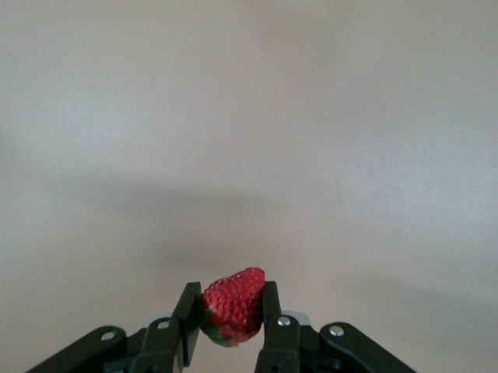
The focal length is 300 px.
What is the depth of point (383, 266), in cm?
30.5
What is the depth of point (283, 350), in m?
0.093
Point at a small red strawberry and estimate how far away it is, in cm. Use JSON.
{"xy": [232, 306], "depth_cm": 13.3}
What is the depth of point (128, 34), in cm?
34.3
